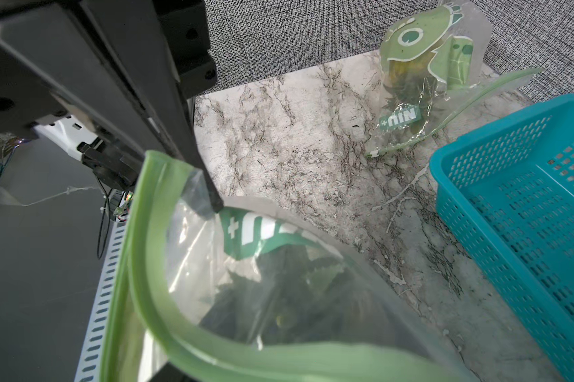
Operator question: is the green zip strip @ column 209, row 357 to the gripper's left in this view? Answer: Yes
